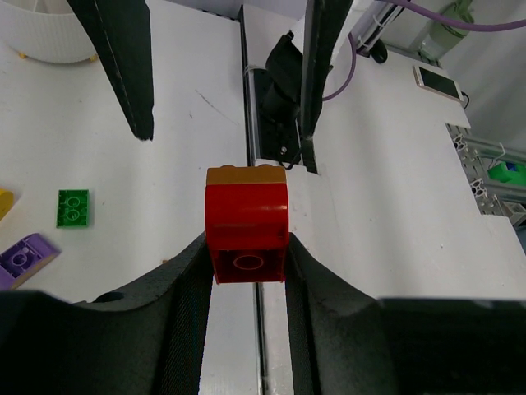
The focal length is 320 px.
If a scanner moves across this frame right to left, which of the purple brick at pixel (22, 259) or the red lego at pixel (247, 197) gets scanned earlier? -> the red lego
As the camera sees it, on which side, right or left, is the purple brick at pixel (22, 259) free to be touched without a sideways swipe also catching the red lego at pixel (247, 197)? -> left
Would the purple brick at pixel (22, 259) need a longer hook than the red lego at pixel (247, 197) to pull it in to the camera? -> yes
